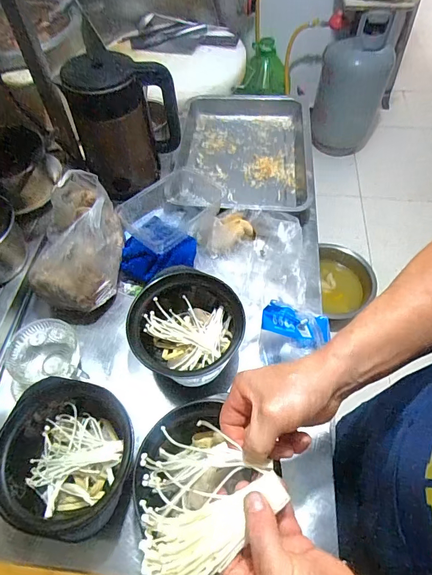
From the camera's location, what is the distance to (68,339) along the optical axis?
604mm

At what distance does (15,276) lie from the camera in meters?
0.641

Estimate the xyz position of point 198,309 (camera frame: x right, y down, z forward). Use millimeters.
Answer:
(-29, 36, 625)

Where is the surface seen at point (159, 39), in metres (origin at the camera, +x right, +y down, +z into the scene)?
(-0.162, -0.715, 1.090)

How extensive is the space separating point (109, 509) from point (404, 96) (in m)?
2.513

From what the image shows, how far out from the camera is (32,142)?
2.319 feet

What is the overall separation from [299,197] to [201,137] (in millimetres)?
292

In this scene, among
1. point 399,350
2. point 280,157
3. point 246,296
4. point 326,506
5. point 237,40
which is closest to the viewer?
point 399,350

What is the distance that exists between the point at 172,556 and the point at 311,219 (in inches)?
24.23

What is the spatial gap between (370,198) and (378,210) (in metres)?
0.066

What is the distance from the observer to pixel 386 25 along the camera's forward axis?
59.37 inches

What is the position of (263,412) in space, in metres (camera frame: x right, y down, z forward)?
(0.042, 0.111, 0.335)

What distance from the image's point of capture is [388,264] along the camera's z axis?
5.639ft

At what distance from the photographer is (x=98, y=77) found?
0.647 m

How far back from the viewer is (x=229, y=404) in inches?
14.78

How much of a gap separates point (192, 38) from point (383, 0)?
845 mm

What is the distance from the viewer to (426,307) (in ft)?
1.169

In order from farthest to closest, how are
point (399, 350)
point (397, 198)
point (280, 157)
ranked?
point (397, 198), point (280, 157), point (399, 350)

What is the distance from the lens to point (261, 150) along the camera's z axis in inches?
34.48

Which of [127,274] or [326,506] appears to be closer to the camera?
[326,506]

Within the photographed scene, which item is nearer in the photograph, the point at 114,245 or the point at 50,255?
the point at 50,255

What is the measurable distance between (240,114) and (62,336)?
674mm

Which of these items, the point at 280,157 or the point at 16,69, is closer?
the point at 16,69
